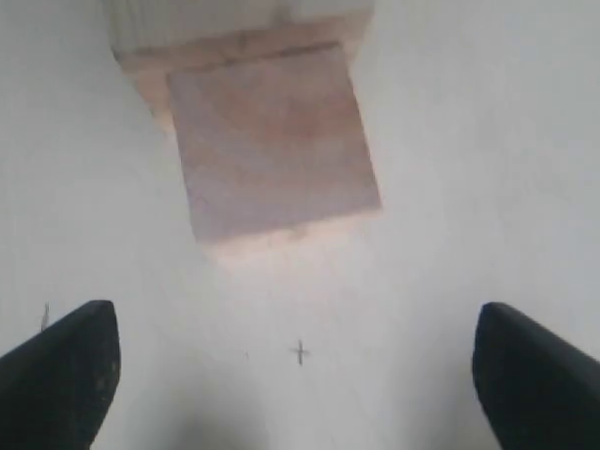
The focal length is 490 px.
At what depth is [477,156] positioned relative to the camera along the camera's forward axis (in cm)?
22.1

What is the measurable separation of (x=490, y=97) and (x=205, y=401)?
0.598ft

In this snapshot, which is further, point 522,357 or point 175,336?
point 175,336

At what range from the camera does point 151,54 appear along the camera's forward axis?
139 mm

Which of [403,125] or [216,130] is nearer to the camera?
[216,130]

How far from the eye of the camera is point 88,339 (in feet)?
0.339

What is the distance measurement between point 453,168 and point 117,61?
0.482ft

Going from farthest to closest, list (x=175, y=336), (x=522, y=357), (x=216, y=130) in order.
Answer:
(x=175, y=336) → (x=216, y=130) → (x=522, y=357)

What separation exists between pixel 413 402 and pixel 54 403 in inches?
6.03

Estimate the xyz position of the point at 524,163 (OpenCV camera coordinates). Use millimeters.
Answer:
(101, -28, 222)

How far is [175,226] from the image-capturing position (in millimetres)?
210

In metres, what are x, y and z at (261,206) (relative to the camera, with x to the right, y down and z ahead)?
(-0.012, -0.005, 0.145)

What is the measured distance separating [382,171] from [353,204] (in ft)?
0.252

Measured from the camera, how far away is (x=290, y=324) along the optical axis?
0.682 ft

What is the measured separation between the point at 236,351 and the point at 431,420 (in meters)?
0.085

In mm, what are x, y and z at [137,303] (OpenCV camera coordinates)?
(-67, 32, 205)

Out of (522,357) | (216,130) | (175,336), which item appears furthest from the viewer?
(175,336)

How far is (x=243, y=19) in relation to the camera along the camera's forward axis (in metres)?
0.139

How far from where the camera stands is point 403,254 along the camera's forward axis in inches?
8.42

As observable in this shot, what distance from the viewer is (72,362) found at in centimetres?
9.7

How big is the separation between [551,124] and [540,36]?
44mm

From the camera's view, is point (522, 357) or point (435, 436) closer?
point (522, 357)

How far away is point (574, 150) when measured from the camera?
0.224 metres
